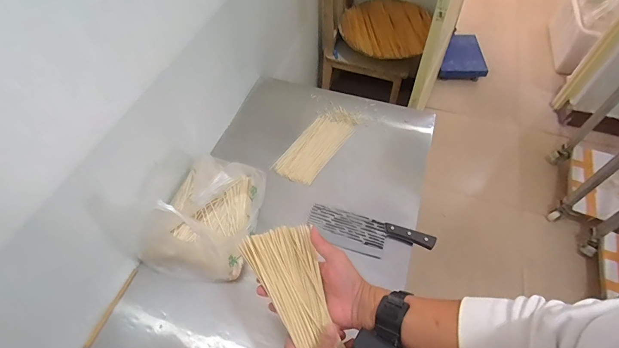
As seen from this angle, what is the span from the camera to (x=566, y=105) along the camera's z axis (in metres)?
1.96

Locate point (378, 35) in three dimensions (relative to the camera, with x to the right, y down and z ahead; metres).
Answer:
(0.328, -0.666, 1.644)

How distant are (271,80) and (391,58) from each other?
2.054ft

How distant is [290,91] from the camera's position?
4.080 feet

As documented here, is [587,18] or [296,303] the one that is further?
[587,18]

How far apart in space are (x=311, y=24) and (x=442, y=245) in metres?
1.26

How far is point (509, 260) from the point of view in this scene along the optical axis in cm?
167.5

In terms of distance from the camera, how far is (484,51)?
2.31m

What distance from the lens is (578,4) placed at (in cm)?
210.9

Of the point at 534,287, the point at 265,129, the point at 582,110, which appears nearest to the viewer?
the point at 265,129

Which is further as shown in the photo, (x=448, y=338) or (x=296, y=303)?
(x=296, y=303)

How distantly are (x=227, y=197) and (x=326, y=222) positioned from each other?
0.25 m

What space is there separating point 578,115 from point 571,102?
0.11 meters

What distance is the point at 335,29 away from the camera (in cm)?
166.2

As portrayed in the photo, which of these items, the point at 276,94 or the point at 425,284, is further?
the point at 425,284

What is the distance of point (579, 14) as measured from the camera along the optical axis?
6.882 ft

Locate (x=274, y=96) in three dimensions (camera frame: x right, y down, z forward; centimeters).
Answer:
(-12.4, -27.2, 121.2)

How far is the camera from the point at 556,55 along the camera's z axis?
2190 millimetres

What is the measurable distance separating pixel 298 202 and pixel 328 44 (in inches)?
41.23

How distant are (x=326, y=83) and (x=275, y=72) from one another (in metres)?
0.71

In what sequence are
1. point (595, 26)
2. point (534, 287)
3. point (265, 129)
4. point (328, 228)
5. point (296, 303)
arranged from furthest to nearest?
point (595, 26), point (534, 287), point (265, 129), point (328, 228), point (296, 303)

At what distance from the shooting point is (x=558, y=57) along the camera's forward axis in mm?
2178

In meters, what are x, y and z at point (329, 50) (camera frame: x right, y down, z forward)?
(0.104, -0.629, 1.753)
